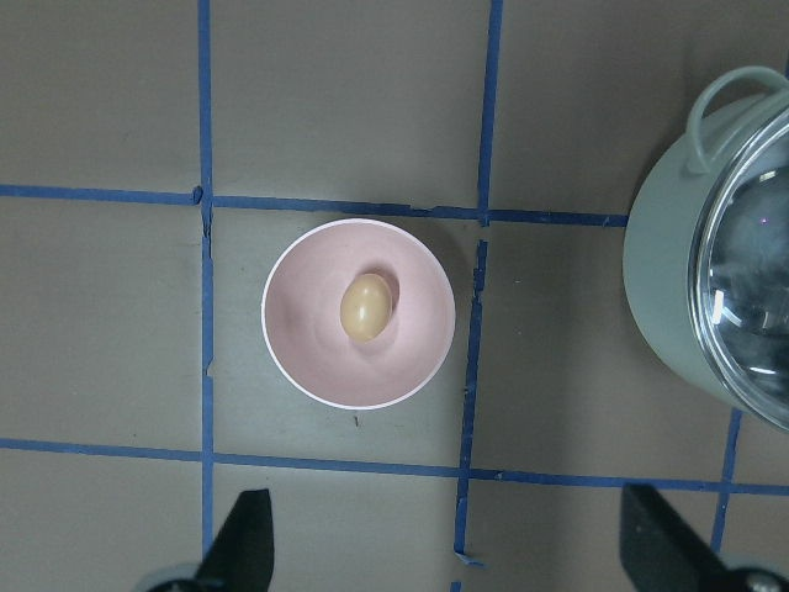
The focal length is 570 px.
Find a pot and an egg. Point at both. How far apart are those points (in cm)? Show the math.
Pot: at (666, 284), depth ≈ 39.7 cm
Egg: at (366, 307), depth ≈ 46.8 cm
Difference in the image plane ≈ 21.3 cm
Depth difference = 46.8 - 39.7 = 7.1 cm
Straight-line distance = sqrt(difference in the image plane^2 + depth difference^2) = sqrt(21.3^2 + 7.1^2) = 22.5 cm
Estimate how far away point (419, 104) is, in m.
0.477
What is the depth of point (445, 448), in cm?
52.5
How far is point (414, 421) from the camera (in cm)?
52.2
